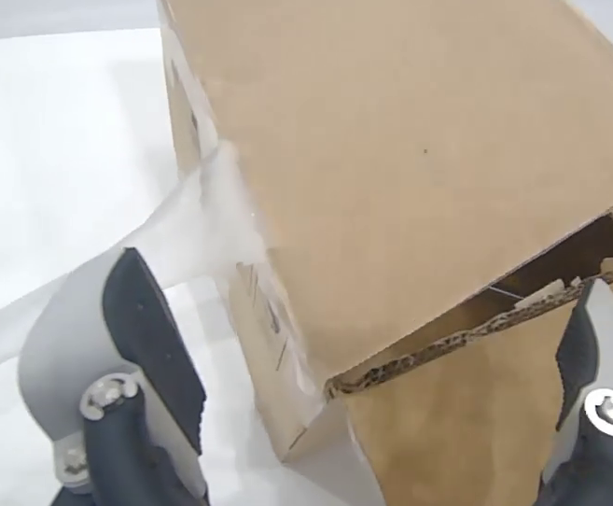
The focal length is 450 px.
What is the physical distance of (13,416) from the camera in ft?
0.886

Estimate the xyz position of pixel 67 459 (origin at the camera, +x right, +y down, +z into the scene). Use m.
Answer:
(-0.046, 0.039, 0.089)

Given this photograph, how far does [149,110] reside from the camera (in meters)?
0.410

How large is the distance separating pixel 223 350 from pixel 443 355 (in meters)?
0.181

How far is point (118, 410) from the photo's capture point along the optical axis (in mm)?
83

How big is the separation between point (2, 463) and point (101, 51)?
35.4 cm

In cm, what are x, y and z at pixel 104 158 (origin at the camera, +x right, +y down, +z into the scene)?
(-16.0, -7.5, 37.5)

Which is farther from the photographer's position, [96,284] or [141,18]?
[141,18]

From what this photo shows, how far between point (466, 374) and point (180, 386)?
0.100 m

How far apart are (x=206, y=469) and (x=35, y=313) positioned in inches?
5.89

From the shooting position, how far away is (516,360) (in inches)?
6.20

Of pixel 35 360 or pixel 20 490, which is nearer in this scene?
pixel 35 360

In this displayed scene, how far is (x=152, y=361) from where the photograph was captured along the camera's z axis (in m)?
0.099

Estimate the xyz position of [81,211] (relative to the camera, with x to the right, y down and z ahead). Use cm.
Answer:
(-16.5, -3.1, 34.8)

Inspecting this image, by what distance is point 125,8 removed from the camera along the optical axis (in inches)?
57.67

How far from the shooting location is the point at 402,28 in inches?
5.85

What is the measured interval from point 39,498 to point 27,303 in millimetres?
120

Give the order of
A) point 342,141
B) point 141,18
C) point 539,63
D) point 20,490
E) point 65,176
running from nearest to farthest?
1. point 539,63
2. point 342,141
3. point 20,490
4. point 65,176
5. point 141,18

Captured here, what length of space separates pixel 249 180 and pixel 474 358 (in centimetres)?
10.8

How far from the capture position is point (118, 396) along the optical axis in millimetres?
85

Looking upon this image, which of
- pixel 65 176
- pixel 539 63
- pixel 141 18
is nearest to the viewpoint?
pixel 539 63

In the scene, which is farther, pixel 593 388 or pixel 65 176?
pixel 65 176

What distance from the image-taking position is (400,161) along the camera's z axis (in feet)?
0.462
